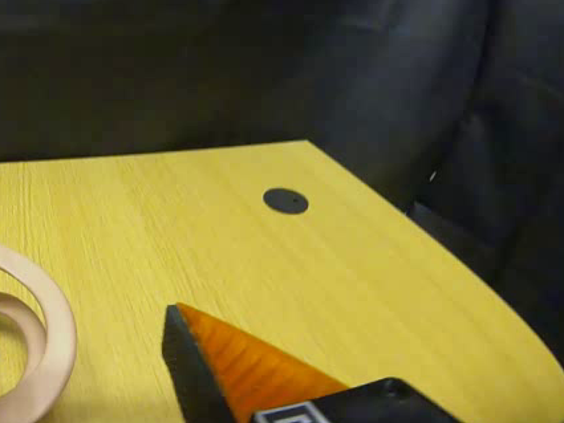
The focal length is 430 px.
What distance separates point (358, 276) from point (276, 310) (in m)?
0.104

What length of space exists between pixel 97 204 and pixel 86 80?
0.506 ft

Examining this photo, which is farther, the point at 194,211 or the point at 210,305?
the point at 194,211

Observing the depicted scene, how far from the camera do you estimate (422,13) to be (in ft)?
2.037

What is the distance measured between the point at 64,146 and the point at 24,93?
9.2 centimetres

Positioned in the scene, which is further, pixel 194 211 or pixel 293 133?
pixel 293 133

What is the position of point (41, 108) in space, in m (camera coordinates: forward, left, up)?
(0.380, 0.252, 0.124)

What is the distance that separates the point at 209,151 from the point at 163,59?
0.156 metres

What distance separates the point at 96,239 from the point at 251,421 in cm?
31.1

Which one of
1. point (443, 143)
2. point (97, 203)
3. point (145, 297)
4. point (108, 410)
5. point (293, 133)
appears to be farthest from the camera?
point (443, 143)

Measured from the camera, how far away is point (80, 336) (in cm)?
26.4

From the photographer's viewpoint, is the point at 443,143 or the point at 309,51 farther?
the point at 443,143

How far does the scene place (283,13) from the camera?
476 mm

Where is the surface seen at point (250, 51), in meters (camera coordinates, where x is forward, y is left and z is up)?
(0.482, 0.029, 0.218)

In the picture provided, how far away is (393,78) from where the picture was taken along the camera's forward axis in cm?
67.2

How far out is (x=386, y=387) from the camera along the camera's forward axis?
3.85 inches

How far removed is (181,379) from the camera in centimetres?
12.6

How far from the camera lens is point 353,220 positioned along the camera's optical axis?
48.8cm

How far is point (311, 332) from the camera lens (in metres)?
0.338

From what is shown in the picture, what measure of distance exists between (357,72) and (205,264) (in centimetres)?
42.3

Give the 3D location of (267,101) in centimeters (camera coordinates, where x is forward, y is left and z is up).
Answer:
(55.0, 1.5, 16.4)

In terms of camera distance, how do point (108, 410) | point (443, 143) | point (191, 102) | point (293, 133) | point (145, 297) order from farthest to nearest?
point (443, 143) > point (293, 133) > point (191, 102) > point (145, 297) > point (108, 410)

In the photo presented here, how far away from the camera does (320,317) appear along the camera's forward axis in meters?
0.354
